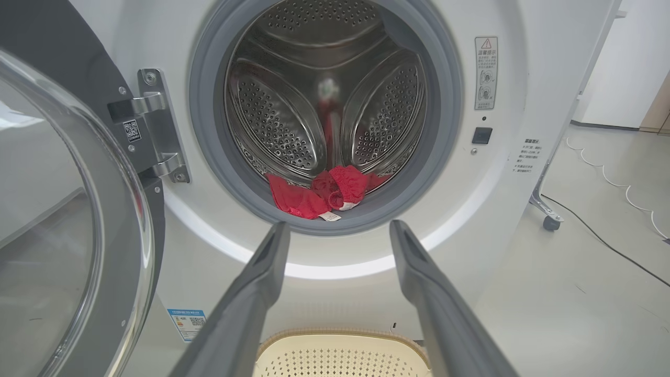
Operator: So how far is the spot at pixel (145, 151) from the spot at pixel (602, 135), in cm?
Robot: about 304.9 cm
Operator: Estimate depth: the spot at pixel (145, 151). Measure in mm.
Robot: about 275 mm
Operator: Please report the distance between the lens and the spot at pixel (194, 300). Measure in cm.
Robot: about 45.3 cm
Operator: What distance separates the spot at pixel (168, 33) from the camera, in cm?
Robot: about 25.9 cm
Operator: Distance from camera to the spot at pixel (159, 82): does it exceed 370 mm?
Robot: no
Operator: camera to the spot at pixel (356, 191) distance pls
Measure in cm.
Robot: about 39.7 cm
